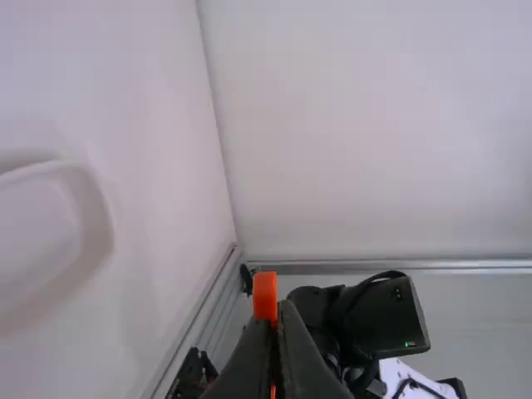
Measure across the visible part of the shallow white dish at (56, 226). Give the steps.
Physical size ≈ 14.8 cm
Opposite edges: (56, 160), (56, 299)
Apparent size = 299 - 160 = 139 px
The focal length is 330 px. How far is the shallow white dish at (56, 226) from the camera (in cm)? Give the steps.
Distance = focal length · physical size / apparent size = 330 · 14.8 / 139 = 35.1 cm
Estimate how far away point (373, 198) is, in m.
0.94
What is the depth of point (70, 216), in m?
0.39
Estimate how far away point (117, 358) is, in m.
0.47
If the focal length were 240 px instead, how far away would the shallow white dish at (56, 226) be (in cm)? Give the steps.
Distance = focal length · physical size / apparent size = 240 · 14.8 / 139 = 25.6 cm
